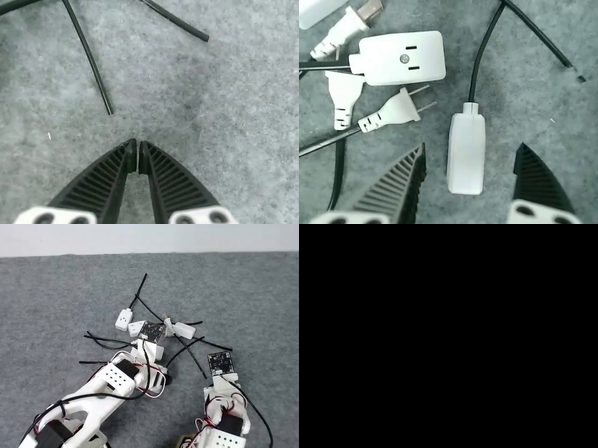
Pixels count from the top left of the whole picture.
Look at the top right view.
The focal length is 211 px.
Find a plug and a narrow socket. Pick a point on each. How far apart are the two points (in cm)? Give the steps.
Plug: pixel (395, 112), depth ≈ 14.0 cm
Narrow socket: pixel (466, 153), depth ≈ 13.4 cm
Offset in the image plane ≈ 5.4 cm
Depth offset = 14.0 - 13.4 = 0.6 cm
Straight-line distance = √(offset in the image plane² + depth offset²) = √(5.4² + 0.6²) = 5.4 cm
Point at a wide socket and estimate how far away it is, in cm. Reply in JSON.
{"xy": [400, 56], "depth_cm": 13.1}
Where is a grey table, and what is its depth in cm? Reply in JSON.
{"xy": [542, 107], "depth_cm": 16.5}
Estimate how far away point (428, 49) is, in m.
0.13
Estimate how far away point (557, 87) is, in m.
0.17
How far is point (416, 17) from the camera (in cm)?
14.8
